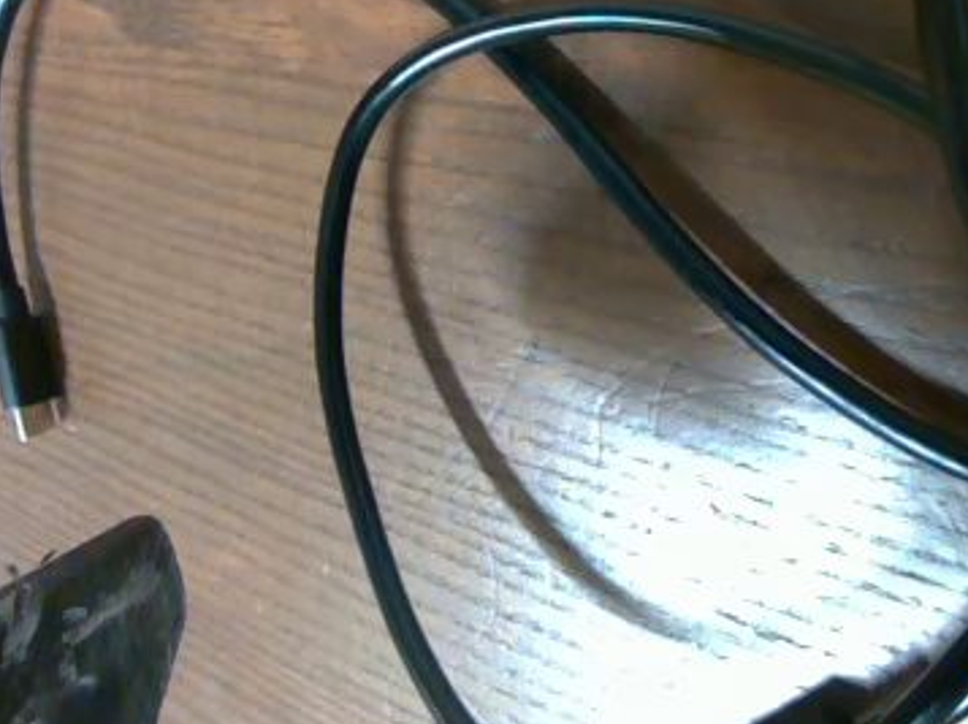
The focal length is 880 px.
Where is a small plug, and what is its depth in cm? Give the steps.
Pixel: (28, 378)
Edge pixels: (7, 288), (41, 433)
Size in the image = sqrt((41 - 7)^2 + (433 - 288)^2) = 149 px
Physical size: about 3.1 cm
Distance = focal length * physical size / size in the image = 880 * 3.1 / 149 = 18.3 cm
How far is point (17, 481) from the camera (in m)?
0.199
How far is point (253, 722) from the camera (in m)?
0.177
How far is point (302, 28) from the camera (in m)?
0.145
